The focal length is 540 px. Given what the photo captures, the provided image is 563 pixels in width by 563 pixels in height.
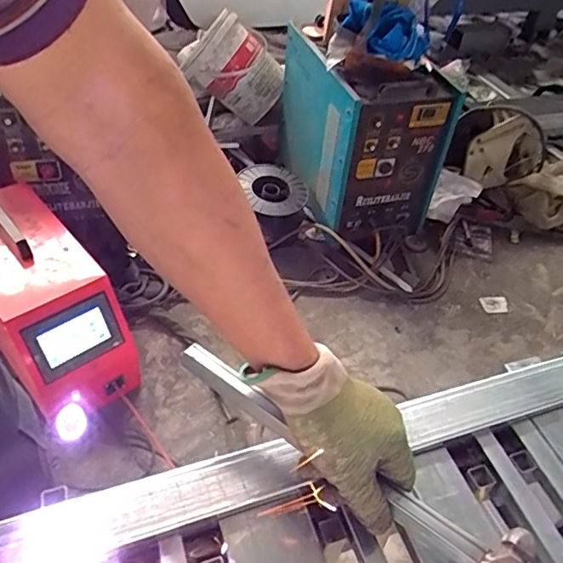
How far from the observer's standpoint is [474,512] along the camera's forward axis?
1.647 feet

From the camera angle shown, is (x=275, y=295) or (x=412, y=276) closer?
(x=275, y=295)

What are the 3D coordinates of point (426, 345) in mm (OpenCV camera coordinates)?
(466, 207, 1733)

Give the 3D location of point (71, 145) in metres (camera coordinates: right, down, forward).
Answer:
(-0.136, -0.088, 0.349)

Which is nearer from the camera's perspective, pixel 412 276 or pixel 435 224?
pixel 412 276

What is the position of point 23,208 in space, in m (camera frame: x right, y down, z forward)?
(-0.666, -0.188, 1.391)

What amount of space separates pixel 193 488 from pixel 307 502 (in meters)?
0.105

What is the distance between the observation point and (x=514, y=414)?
581 millimetres

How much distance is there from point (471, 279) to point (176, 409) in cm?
117.8

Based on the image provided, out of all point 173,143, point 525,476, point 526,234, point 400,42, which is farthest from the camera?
point 526,234

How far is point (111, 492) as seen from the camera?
471 millimetres

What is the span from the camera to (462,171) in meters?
2.092

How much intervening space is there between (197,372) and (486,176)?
1.468 metres

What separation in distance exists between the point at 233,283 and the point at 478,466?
33.2cm

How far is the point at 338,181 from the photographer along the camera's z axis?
1.681 m

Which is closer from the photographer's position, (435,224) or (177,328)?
(177,328)

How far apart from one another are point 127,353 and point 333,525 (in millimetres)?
997

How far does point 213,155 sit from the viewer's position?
378 millimetres

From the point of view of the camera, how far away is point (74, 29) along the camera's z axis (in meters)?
0.281

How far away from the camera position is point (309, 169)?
1.879 metres

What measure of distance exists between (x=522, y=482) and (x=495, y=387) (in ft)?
0.327

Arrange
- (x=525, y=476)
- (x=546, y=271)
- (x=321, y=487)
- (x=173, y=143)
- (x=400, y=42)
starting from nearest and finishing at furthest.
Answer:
(x=173, y=143) < (x=321, y=487) < (x=525, y=476) < (x=400, y=42) < (x=546, y=271)

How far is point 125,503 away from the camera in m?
0.466
